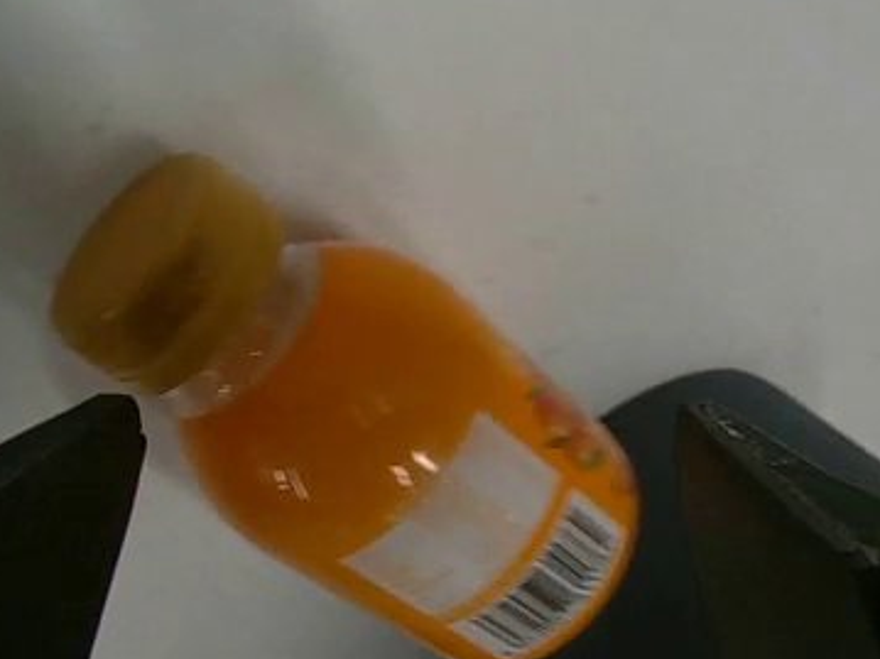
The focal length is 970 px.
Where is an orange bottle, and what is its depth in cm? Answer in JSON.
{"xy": [368, 432], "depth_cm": 16.0}
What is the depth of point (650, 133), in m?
0.24
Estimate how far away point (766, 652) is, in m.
0.10
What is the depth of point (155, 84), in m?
0.17
